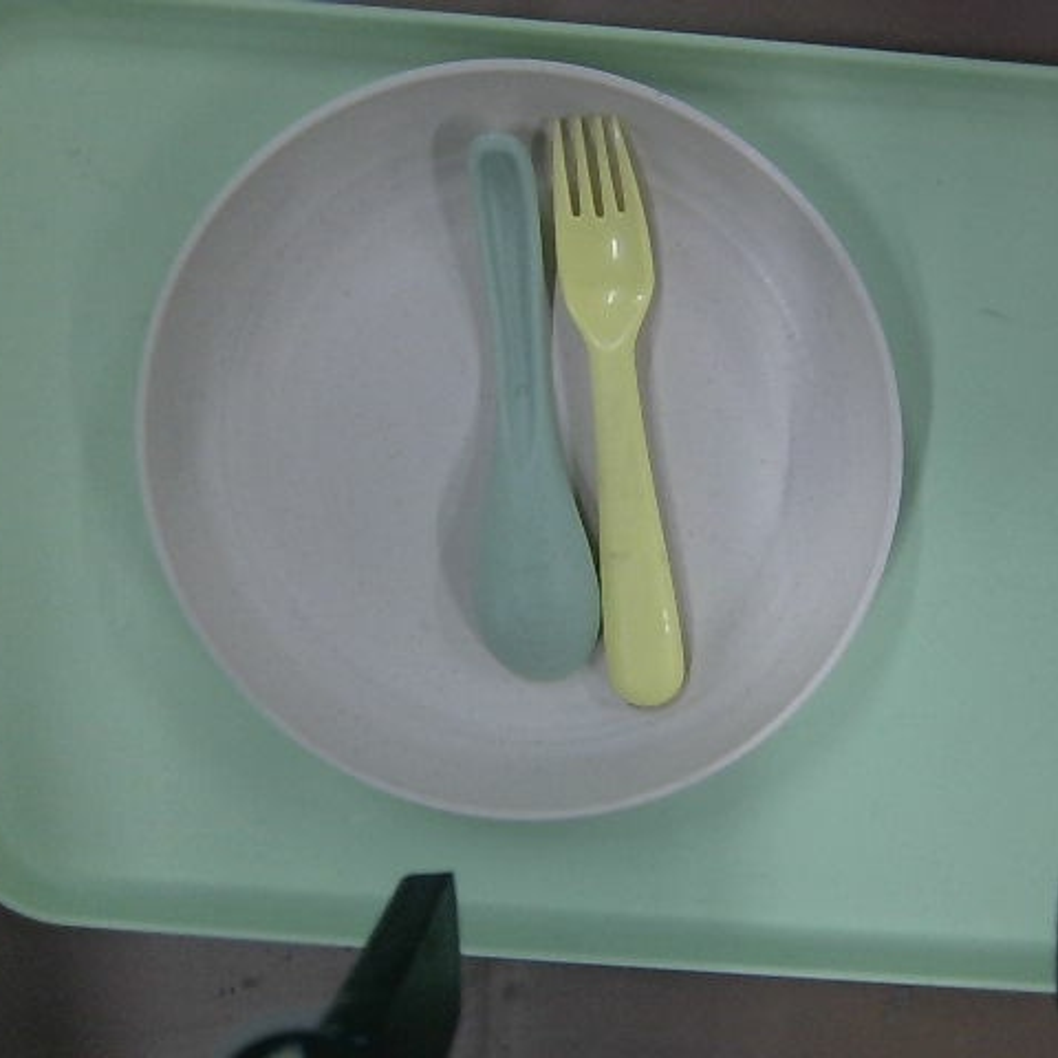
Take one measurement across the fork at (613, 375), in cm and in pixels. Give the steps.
True size ≈ 16.1 cm
Edges: (593, 118), (639, 705)
Size in the image = √((639 - 593)² + (705 - 118)²) = 589 px
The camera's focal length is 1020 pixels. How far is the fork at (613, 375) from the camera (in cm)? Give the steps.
Depth = focal length × true size / size in the image = 1020 × 16.1 / 589 = 27.9 cm
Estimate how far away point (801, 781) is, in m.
0.313
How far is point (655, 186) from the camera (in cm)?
27.4
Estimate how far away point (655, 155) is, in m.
0.269
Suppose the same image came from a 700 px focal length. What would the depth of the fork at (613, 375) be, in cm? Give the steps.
Depth = focal length × true size / size in the image = 700 × 16.1 / 589 = 19.1 cm
